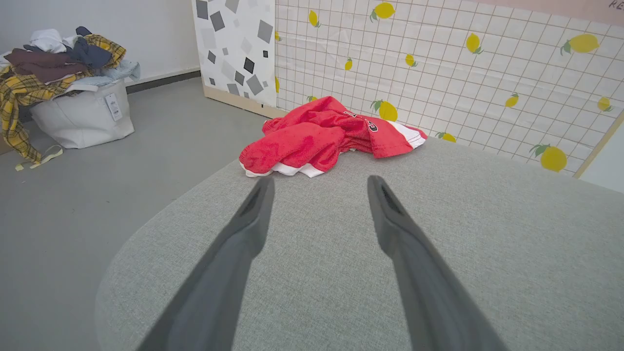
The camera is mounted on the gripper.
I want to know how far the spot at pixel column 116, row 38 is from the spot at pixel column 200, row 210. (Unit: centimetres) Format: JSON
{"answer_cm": 161.2}
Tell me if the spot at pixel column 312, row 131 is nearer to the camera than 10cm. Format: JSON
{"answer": false}
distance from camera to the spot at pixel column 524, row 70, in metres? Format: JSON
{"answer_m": 0.702}
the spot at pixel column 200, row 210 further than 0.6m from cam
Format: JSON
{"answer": false}
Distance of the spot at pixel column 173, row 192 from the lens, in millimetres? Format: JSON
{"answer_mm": 805}
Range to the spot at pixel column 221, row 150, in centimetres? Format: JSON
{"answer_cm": 103.2}
